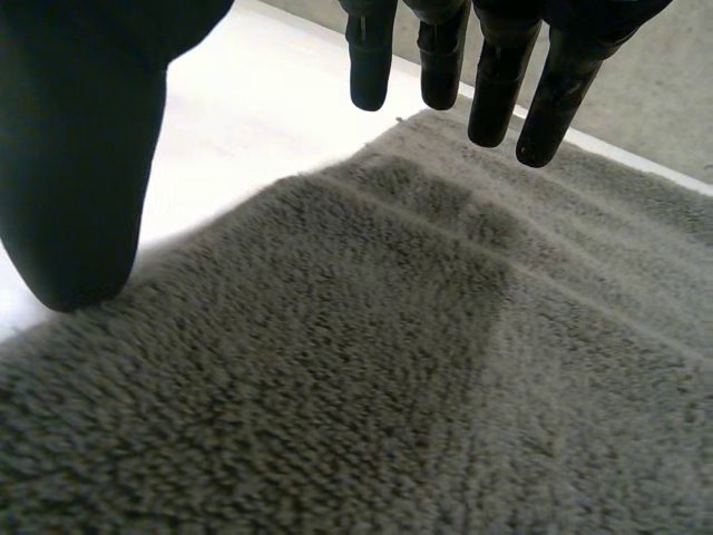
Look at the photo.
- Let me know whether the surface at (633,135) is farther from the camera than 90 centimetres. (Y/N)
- N.
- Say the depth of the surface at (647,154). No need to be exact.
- The surface at (647,154) sits about 58 centimetres away.
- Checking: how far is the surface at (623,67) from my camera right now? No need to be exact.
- It's about 55 centimetres away.
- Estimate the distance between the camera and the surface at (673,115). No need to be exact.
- Close to 55 centimetres.
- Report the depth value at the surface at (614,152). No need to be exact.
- Somewhere near 56 centimetres.
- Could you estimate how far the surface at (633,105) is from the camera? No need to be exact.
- Looks like 56 centimetres.
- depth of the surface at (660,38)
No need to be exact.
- 52 centimetres or so.
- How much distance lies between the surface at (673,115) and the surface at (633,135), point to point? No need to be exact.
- Around 5 centimetres.
